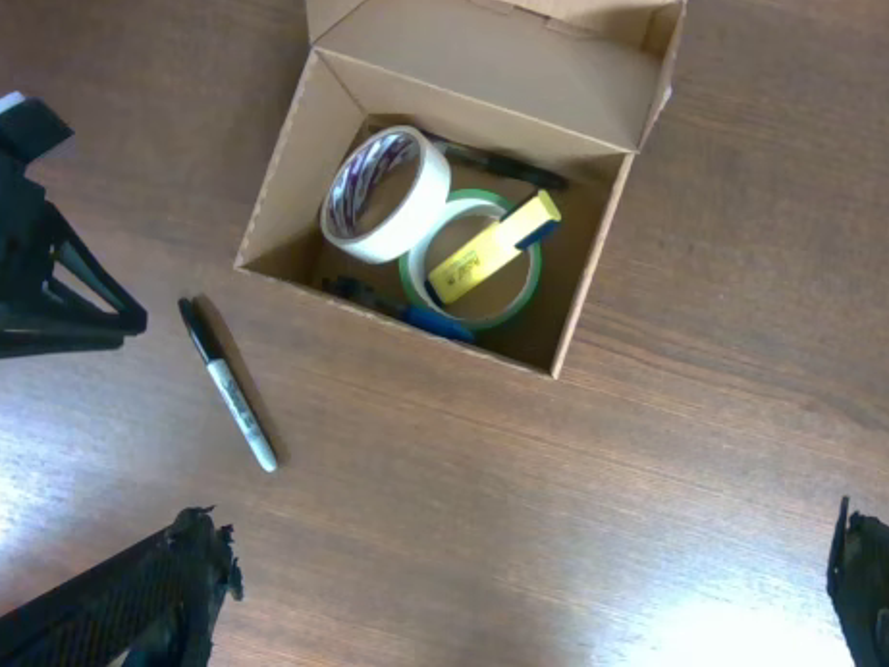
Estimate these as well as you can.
Prompt: Does the end effector need a leftward or rightward shift to align with the tan-brown cardboard box near (x=519, y=60)?
Response: left

Prompt: How far to go forward till I'm level with the pale tape roll near (x=398, y=145)? A rough figure will do. Spell it out.
Response: three hundred sixty millimetres

Prompt: In its own camera frame, must the tool tip rise or drop to point straight at the tan-brown cardboard box near (x=519, y=60)?
Response: up

Prompt: Guess how far the pen near (x=197, y=326) is from the lens. A rough figure will do. Spell it out.
Response: four hundred forty-one millimetres

Prompt: Need to align with the pale tape roll near (x=398, y=145): what's my horizontal and vertical correction? A rough figure will do. Spell it out.
Response: ninety-three millimetres to the left; two millimetres up

